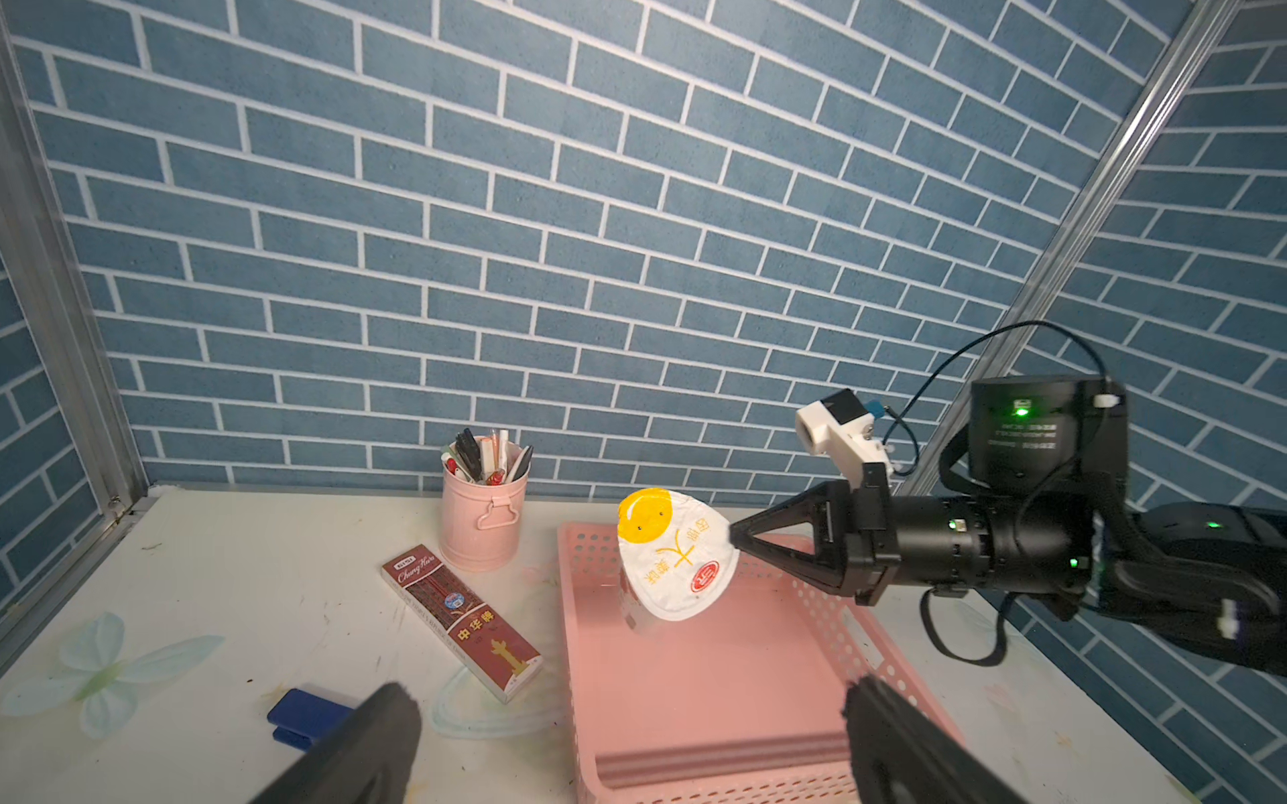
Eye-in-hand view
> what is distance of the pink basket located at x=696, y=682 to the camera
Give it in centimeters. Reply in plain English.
The pink basket located at x=696, y=682 is at a depth of 46.0 centimeters.
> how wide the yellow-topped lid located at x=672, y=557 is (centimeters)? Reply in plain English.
To fit around the yellow-topped lid located at x=672, y=557, the fingers should spread 8.1 centimeters.
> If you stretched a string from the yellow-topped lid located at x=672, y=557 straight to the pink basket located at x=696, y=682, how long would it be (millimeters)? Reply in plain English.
A string stretched from the yellow-topped lid located at x=672, y=557 to the pink basket located at x=696, y=682 would measure 225 millimeters.
